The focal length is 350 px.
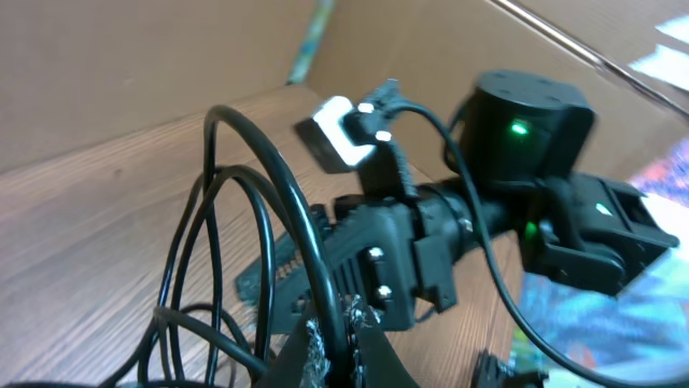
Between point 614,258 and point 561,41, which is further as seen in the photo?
point 561,41

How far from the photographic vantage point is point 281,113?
89.8 cm

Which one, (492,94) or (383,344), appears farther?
(492,94)

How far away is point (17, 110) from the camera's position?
0.467 m

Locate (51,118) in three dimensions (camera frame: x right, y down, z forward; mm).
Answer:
(-432, -112, 508)

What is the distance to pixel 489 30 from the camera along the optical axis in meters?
0.760

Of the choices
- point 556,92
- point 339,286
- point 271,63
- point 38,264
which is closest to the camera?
point 339,286

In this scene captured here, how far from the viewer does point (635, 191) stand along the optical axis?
253mm

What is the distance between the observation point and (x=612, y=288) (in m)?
0.222

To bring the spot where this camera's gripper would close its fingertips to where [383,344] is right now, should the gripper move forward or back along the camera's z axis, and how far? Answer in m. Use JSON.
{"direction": "back", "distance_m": 0.027}

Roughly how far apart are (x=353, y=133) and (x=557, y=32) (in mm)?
720

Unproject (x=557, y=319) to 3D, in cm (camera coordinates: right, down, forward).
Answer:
(60.3, 35.6, 98.8)

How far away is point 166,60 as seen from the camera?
61.0 cm

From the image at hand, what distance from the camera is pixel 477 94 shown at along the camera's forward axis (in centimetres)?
20.9

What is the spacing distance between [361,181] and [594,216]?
152 mm

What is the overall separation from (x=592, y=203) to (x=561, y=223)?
0.034 meters

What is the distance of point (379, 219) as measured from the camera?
17.7cm

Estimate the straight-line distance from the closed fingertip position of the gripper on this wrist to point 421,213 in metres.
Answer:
0.100

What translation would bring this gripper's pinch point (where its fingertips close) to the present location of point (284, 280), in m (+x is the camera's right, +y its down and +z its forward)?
(-0.027, 0.007, 0.068)

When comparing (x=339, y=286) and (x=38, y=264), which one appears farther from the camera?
(x=38, y=264)

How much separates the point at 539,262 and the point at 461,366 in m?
0.449

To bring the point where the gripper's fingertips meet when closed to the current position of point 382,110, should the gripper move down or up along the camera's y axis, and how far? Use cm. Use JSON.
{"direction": "up", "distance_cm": 8.3}

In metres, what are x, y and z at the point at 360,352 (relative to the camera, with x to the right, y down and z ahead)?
(0.003, 0.029, 0.065)

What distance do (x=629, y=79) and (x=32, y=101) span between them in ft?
3.313

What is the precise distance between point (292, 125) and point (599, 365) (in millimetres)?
1081

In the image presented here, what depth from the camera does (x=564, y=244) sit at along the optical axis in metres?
0.221

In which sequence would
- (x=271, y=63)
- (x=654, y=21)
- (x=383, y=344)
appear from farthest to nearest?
1. (x=271, y=63)
2. (x=654, y=21)
3. (x=383, y=344)
